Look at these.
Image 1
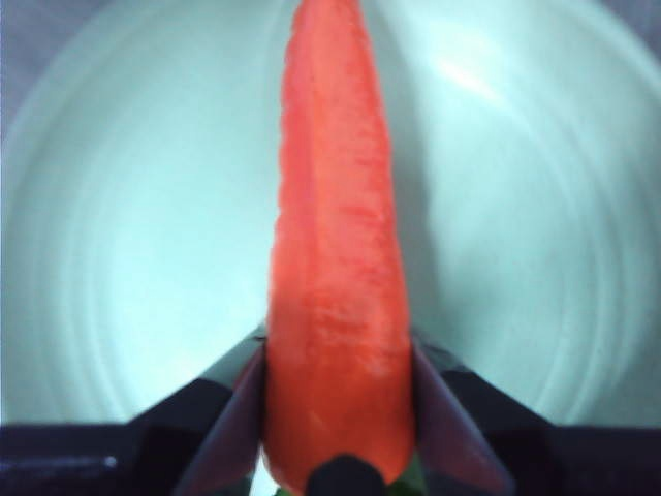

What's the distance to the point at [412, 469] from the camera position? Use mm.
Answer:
109 millimetres
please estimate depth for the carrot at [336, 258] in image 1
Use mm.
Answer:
105 millimetres
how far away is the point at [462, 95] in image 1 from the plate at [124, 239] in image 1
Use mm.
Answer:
117 millimetres
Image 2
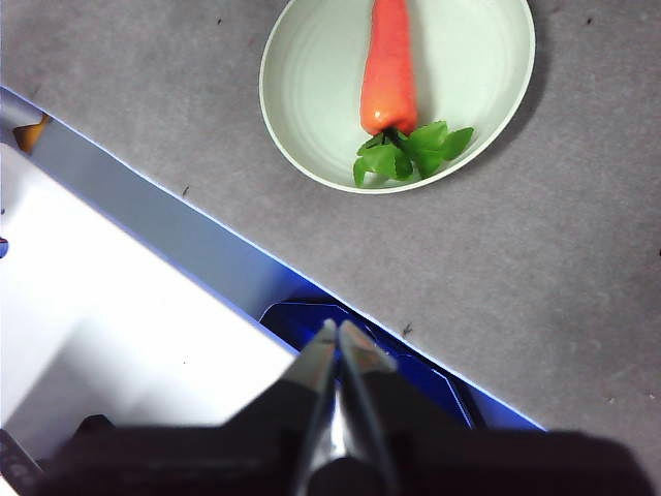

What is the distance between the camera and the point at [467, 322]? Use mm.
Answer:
308 millimetres
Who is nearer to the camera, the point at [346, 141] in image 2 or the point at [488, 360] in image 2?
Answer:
The point at [488, 360] in image 2
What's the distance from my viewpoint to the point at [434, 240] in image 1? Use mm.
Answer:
140 millimetres
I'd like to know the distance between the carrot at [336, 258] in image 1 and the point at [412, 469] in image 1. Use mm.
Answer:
53 millimetres
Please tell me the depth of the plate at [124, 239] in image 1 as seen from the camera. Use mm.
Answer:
155 millimetres
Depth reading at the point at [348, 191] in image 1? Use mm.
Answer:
111 millimetres
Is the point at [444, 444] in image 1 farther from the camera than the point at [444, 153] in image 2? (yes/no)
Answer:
No
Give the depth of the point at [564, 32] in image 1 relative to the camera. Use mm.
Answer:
133 millimetres
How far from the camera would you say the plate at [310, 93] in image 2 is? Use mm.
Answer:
371 millimetres
